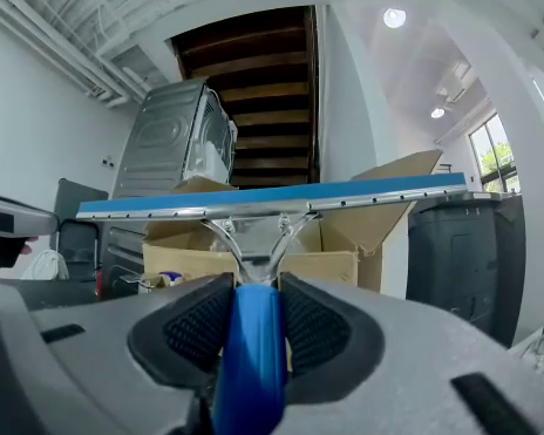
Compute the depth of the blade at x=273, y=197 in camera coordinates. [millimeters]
128 millimeters
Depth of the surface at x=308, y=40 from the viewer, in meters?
0.978 meters
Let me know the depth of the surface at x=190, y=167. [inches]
30.2 inches
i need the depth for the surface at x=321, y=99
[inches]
61.1 inches
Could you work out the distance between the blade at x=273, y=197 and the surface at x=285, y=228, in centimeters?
2.5 centimeters
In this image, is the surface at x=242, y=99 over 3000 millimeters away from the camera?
no
